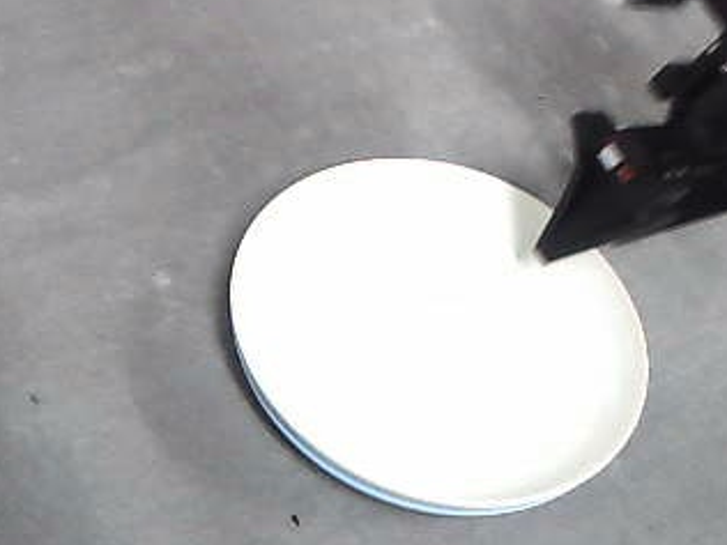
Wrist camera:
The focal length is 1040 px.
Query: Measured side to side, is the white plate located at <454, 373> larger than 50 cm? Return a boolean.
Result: false
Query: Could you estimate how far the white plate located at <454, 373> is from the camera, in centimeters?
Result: It's 50.1 cm away.
